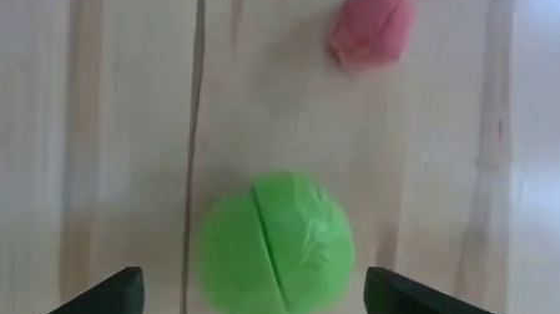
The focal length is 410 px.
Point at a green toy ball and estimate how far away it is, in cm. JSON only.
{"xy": [275, 258], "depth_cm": 11.7}
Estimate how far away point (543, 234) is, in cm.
18.0
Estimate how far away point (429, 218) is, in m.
0.170
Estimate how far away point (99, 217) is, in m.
0.148
